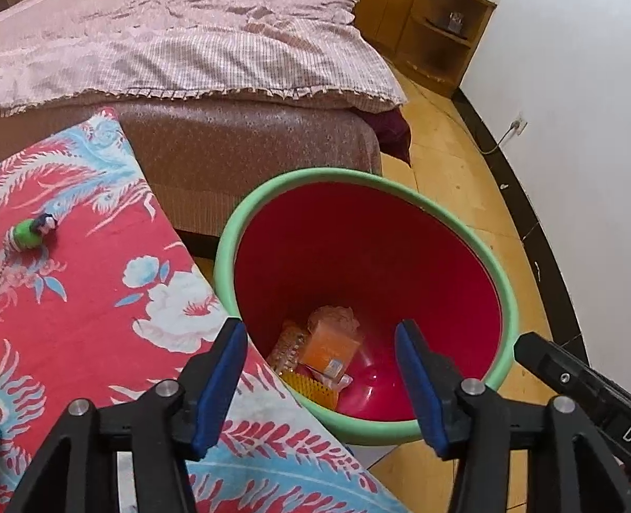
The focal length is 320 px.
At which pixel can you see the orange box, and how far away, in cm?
[331, 349], 42.5 cm

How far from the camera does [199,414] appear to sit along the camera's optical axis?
0.072 m

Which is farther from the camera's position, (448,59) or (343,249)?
(448,59)

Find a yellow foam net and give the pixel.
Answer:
(310, 389)

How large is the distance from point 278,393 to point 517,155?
60.86 inches

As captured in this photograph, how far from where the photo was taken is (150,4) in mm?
823

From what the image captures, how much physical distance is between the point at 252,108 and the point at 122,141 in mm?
301

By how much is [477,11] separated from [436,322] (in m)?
2.233

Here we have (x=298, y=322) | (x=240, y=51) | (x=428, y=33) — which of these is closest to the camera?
(x=298, y=322)

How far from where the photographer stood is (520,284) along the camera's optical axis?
3.322 feet

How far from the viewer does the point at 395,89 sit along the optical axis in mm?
535

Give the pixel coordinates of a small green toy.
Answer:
[31,231]

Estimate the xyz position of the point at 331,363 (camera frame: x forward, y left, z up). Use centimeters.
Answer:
(41.8, -2.1, -14.5)

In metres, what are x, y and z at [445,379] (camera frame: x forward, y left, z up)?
(0.083, -0.037, -0.036)

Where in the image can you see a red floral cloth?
(82, 293)

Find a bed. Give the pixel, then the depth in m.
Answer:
[161, 51], 0.486 m

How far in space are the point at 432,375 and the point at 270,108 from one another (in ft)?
1.705

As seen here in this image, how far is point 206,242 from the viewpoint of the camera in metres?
0.658

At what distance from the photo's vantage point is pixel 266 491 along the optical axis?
124mm

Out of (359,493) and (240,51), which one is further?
(240,51)

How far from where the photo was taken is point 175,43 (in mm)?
484

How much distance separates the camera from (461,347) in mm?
281
